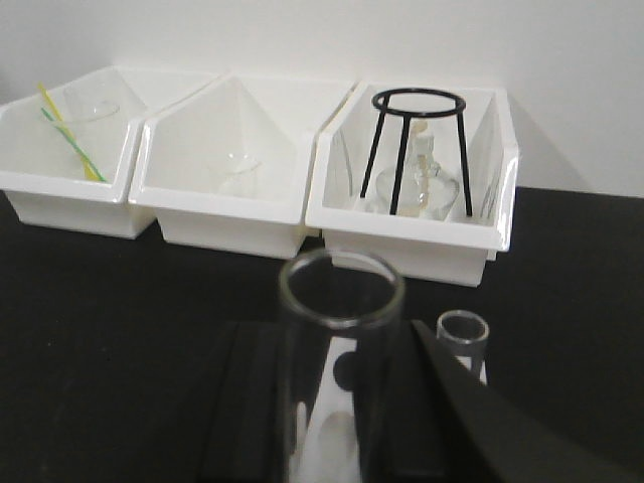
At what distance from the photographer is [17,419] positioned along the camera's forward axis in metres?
0.302

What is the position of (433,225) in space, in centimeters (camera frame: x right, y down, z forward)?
(8.4, 0.0, 37.5)

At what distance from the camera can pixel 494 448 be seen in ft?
0.211

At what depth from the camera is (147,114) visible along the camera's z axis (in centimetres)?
45.8

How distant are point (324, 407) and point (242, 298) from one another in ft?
1.042

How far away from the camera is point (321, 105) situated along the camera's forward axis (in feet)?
1.884

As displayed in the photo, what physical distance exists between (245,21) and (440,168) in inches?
11.00

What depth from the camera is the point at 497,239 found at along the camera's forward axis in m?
0.365

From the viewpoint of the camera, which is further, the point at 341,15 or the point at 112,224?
the point at 341,15

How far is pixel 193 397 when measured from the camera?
83mm

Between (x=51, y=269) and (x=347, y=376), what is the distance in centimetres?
42.5

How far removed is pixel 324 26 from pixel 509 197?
0.965ft

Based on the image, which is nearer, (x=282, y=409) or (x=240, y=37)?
(x=282, y=409)

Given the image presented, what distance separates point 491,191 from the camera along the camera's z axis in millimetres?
413

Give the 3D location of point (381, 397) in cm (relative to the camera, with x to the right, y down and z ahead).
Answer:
(1.0, 3.0, 8.6)

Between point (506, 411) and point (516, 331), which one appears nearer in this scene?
point (506, 411)

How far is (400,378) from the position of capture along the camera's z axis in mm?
91

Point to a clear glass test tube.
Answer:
(341, 292)

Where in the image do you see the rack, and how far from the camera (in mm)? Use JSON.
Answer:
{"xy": [406, 116], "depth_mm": 412}
